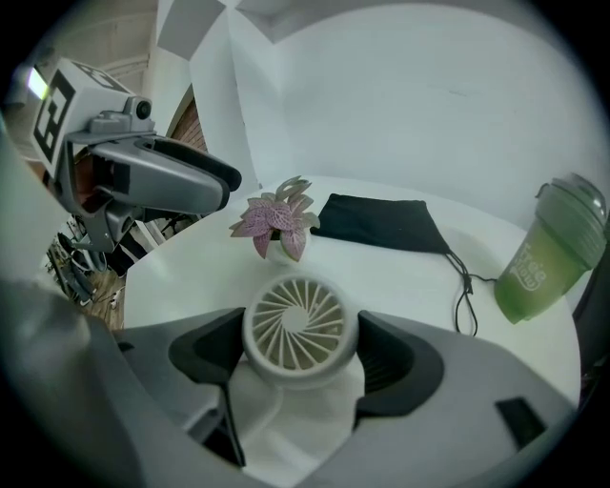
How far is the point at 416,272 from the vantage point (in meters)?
0.143

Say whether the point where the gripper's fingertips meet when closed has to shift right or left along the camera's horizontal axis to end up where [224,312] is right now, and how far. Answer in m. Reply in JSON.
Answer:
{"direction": "left", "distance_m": 0.050}

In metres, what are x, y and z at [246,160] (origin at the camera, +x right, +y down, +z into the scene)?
(-0.221, -0.299, 0.477)

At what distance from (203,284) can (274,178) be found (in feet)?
1.648

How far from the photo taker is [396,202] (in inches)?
10.13

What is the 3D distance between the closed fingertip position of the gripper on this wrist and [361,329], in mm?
51

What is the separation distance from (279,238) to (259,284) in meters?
0.066

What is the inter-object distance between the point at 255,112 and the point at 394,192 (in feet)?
1.697

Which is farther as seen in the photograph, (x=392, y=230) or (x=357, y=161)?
(x=357, y=161)

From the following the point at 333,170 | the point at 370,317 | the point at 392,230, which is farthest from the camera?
the point at 333,170

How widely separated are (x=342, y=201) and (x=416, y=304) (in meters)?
0.225

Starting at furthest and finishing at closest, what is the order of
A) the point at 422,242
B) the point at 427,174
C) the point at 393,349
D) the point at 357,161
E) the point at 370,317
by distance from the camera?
the point at 357,161, the point at 427,174, the point at 422,242, the point at 370,317, the point at 393,349

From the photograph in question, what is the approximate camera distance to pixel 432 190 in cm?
34.6

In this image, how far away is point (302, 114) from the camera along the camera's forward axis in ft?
1.443

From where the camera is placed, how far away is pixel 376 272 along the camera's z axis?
154 millimetres

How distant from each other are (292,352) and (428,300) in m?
0.141

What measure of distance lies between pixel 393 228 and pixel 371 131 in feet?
1.190

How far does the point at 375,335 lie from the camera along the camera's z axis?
2.86 inches

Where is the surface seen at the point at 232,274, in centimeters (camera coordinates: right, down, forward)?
(-9.7, 4.5, 17.5)

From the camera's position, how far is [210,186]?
70 millimetres

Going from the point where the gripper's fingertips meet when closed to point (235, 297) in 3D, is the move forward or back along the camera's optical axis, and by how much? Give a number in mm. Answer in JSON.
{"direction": "forward", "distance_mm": 41}

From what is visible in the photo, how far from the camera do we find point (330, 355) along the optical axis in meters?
0.073

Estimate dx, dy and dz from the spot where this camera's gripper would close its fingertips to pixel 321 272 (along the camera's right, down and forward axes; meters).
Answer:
(0.026, -0.015, 0.059)

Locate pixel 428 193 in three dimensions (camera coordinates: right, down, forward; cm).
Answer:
(38.6, -14.8, 35.7)

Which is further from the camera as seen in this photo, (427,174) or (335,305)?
(427,174)

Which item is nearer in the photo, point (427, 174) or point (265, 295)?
point (265, 295)

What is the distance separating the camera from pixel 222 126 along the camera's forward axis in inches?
17.34
